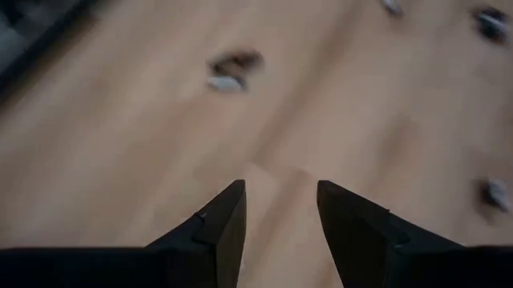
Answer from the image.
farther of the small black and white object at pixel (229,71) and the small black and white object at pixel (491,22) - The small black and white object at pixel (491,22).
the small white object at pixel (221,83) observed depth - 0.305 meters.
